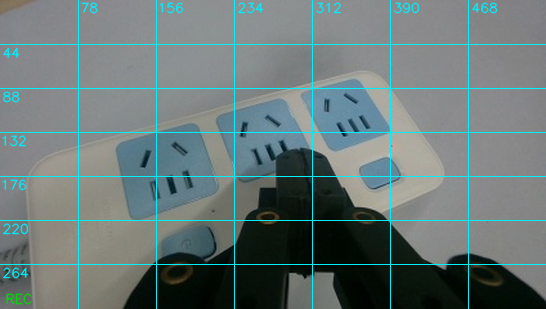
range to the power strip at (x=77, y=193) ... 4.1 inches
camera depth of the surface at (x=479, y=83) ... 7.8 inches
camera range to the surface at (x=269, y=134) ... 4.9 inches
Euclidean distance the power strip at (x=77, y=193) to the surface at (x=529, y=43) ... 12.6 inches
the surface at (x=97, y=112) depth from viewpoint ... 6.0 inches
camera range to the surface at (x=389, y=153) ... 5.0 inches
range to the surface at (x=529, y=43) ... 8.8 inches
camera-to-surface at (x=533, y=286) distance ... 5.5 inches
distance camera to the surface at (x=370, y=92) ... 5.6 inches
